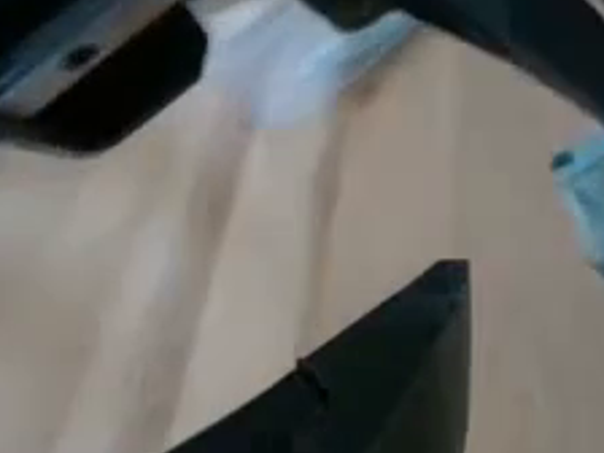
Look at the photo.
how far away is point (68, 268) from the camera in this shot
38.3 cm
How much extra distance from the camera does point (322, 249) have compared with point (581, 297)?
7.5 cm
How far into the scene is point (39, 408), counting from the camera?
33.2 cm
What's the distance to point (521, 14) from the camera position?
11.4 cm
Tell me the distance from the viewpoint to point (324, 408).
7.0 cm
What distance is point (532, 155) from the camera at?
26.6 cm
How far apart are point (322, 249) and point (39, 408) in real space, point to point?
11.3 cm
